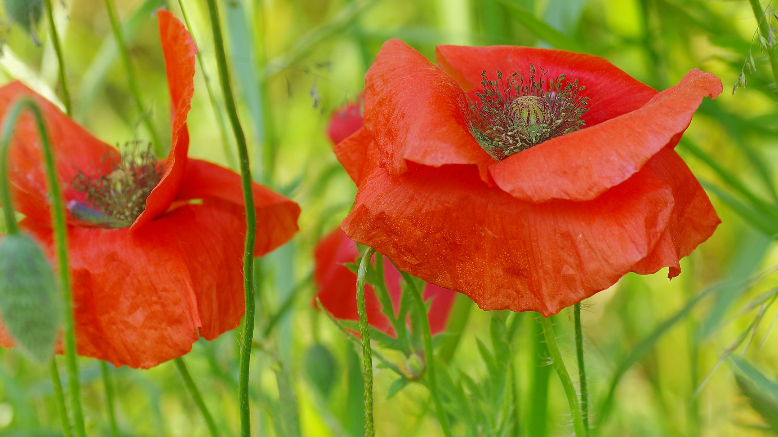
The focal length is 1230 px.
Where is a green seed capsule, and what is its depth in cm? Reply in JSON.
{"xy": [26, 294], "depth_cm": 17.8}
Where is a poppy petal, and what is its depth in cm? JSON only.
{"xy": [508, 234], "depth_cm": 20.2}
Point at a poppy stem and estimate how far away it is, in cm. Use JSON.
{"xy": [366, 348], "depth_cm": 20.5}
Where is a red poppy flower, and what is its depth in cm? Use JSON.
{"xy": [130, 259], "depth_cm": 22.2}
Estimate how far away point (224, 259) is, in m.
0.23
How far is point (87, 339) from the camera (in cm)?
22.0
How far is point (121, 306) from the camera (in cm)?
21.9
